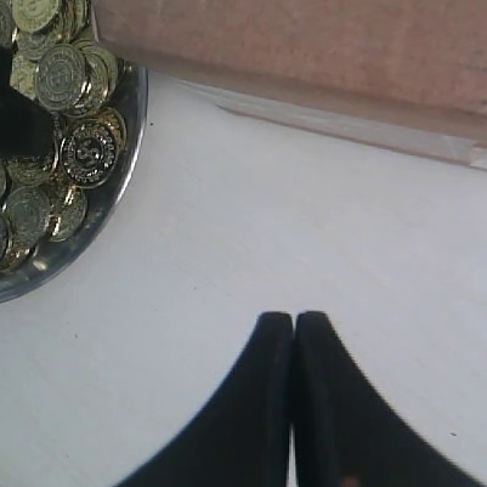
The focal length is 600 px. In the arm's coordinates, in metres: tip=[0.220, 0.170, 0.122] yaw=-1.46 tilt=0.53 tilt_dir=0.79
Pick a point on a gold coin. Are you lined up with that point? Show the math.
Gold coin: at (38, 0)
Where the gripper would land: (397, 283)
Error right in the picture ≈ -0.190 m
Error up in the picture ≈ 0.138 m
Picture right, in the arm's axes = (cos(yaw), sin(yaw)) = (cos(-1.46), sin(-1.46)) = (0.111, -0.994)
Picture up, in the arm's axes = (-sin(yaw), cos(yaw)) = (0.994, 0.111)
Move = error right × picture right + error up × picture up = -0.190 × (0.111, -0.994) + 0.138 × (0.994, 0.111) = (0.116, 0.204) m
New position = tip + move = (0.220, 0.170) + (0.116, 0.204) = (0.336, 0.374) m
Length of the move = √(0.116² + 0.204²) = 0.235 m
Lined up (within 0.02 m)? 0.235 ≥ 0.02, so no
